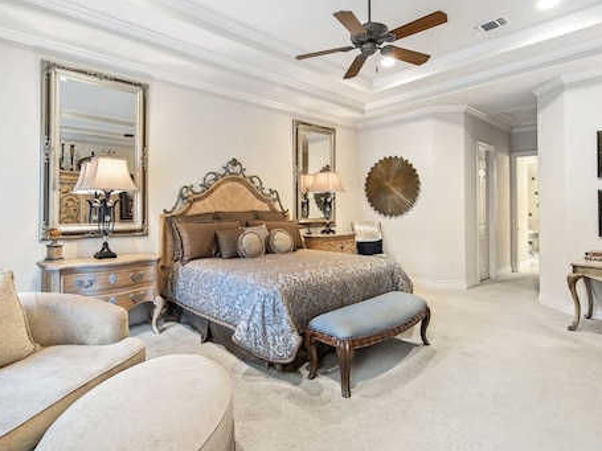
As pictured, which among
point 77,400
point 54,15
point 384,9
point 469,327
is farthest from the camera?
point 469,327

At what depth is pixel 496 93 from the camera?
4938mm

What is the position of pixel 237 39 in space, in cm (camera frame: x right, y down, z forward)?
(-63, -182, 340)

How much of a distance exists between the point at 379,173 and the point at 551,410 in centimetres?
424

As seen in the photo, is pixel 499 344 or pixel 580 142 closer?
pixel 499 344

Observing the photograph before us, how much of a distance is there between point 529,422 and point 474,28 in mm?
3370

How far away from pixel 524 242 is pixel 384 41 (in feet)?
21.3

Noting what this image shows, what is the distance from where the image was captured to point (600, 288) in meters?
4.30

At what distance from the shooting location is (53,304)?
1.96 meters

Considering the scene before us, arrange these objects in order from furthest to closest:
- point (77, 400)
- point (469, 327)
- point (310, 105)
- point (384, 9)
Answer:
point (310, 105)
point (469, 327)
point (384, 9)
point (77, 400)

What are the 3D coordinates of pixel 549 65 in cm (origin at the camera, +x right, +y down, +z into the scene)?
(256, -169, 408)

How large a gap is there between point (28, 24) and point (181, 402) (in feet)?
10.3

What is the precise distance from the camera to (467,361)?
10.1 ft

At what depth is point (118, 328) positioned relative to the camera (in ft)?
6.60

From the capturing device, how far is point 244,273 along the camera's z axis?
3014mm

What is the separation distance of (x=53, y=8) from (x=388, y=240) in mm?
5281

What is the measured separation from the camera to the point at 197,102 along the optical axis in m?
4.10

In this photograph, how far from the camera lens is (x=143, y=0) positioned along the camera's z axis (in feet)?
8.81

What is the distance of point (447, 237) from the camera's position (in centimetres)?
569

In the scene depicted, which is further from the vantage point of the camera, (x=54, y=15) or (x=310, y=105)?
(x=310, y=105)

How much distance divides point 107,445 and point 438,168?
5425 mm

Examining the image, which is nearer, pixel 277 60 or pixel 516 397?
pixel 516 397

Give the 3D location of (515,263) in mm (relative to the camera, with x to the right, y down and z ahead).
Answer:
(3882, 678, 7321)
